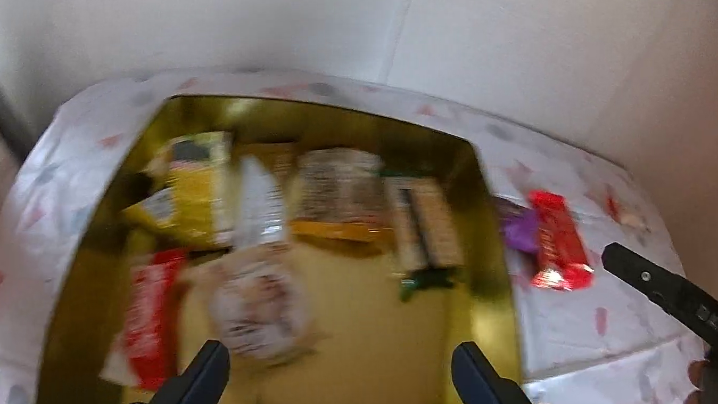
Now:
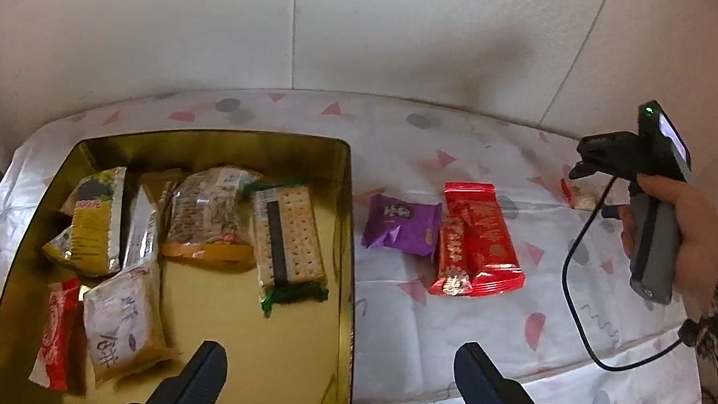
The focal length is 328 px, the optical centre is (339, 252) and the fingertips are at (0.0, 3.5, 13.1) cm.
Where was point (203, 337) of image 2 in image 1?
[348, 323]
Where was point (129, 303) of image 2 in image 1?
[270, 281]
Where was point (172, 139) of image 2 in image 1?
[285, 111]
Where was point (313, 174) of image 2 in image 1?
[422, 168]
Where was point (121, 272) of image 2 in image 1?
[240, 247]
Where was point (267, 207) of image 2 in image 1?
[400, 194]
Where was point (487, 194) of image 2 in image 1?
[560, 204]
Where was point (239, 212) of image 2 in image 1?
[376, 195]
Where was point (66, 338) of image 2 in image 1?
[167, 323]
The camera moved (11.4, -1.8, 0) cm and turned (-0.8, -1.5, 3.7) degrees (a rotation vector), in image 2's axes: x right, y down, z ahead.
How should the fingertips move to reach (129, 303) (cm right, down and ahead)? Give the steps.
Match in image 1: (270, 281)
Lens distortion: too large to triangulate
Depth by eye ~ 20.5 cm
Right of the camera ~ -15.6 cm
Down from the camera ~ 3.7 cm
Offset = (right, down, depth) - fingertips = (-15.6, 3.7, 20.5) - (0.0, 3.5, 13.1) = (-15.6, 0.2, 7.4) cm
Would the fingertips close on that exact spot? no
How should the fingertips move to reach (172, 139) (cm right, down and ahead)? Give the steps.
Match in image 1: (285, 111)
Lens distortion: too large to triangulate
Depth by eye ~ 26.2 cm
Right of the camera ~ -15.4 cm
Down from the camera ~ -10.4 cm
Offset = (right, down, depth) - fingertips = (-15.4, -10.4, 26.2) - (0.0, 3.5, 13.1) = (-15.4, -13.9, 13.1) cm
Would the fingertips close on that exact spot? no
